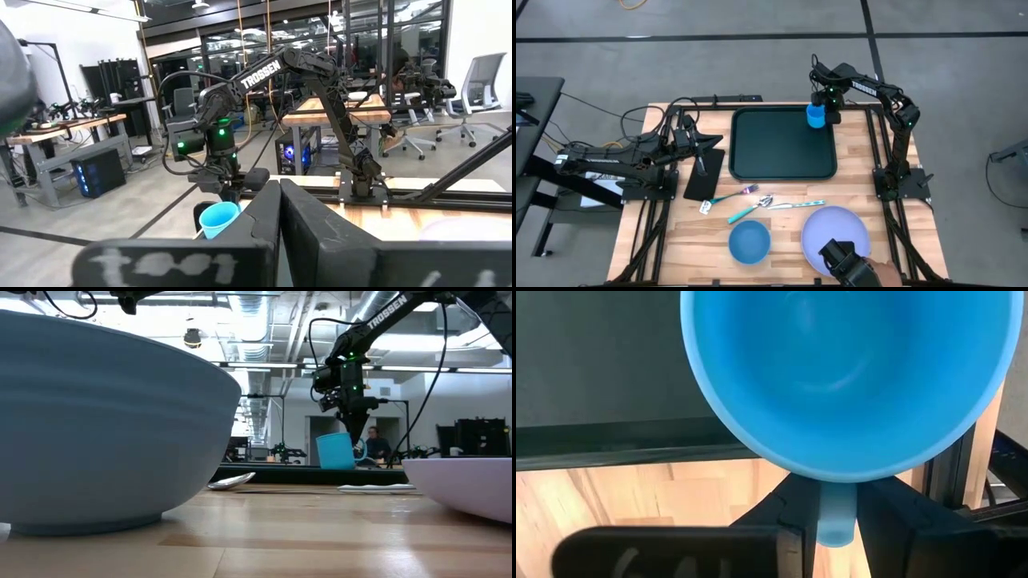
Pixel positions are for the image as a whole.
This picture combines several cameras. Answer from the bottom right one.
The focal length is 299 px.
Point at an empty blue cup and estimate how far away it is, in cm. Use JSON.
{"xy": [850, 350], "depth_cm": 13.7}
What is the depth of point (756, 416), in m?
0.088
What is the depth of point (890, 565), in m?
0.070
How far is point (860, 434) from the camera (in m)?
0.098
